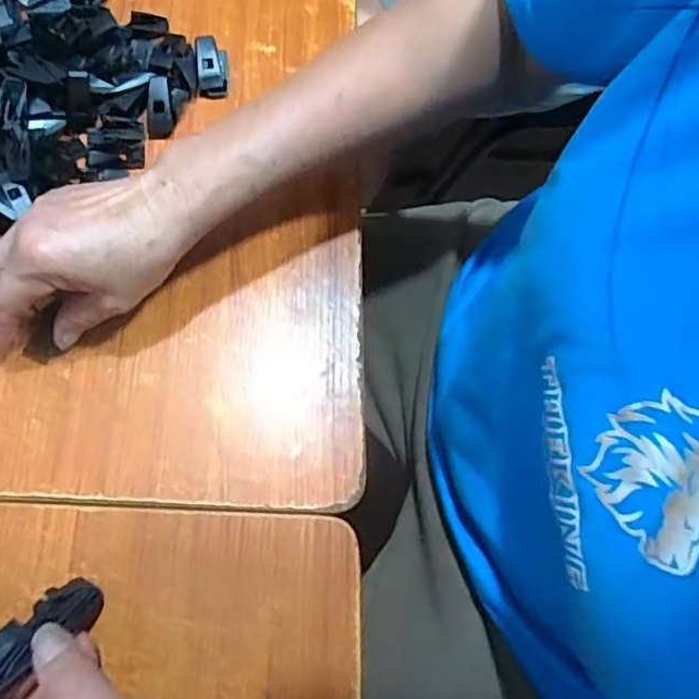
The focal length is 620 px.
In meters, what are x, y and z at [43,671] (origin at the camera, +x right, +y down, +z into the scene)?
(-0.143, 0.147, 0.289)

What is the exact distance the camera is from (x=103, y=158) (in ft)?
1.330

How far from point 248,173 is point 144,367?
14.0cm

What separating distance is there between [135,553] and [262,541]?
0.233 ft

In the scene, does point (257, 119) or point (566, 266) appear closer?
point (566, 266)

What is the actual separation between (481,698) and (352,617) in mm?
119

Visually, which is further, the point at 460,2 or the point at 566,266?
the point at 460,2

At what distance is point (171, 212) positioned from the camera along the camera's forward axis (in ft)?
1.021

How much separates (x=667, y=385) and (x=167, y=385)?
260 mm

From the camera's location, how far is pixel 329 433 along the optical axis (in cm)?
37.5

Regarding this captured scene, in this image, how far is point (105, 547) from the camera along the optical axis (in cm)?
34.6

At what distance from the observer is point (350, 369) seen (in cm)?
38.6

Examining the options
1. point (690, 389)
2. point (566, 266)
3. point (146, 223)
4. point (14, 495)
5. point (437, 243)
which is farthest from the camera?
point (437, 243)

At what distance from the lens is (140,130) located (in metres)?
0.418

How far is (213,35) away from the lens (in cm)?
44.4

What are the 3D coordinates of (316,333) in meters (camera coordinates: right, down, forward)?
(-0.023, -0.012, 0.390)

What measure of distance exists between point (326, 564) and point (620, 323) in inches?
7.97

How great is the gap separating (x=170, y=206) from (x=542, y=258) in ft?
0.602

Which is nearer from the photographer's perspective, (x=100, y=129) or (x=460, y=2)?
(x=460, y=2)

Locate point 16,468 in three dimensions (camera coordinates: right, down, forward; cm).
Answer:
(-19.6, 6.9, 35.0)

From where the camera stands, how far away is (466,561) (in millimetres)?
423

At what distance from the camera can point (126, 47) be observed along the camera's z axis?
0.430 metres

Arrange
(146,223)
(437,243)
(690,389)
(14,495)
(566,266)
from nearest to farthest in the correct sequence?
(690,389) < (566,266) < (146,223) < (14,495) < (437,243)
